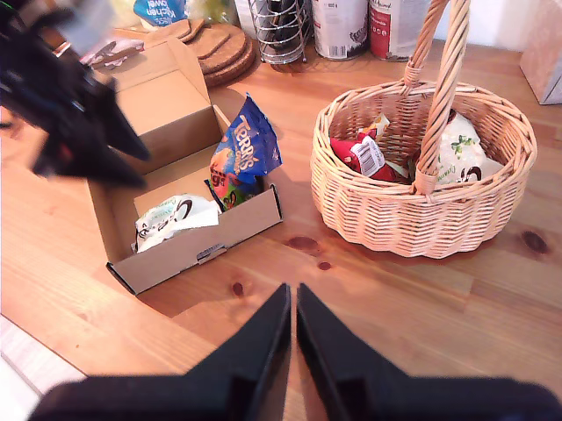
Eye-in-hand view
basket visible?
Answer: yep
please estimate depth for pixel (117, 240)
Answer: 49.5 centimeters or so.
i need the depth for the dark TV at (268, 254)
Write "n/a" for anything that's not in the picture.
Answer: n/a
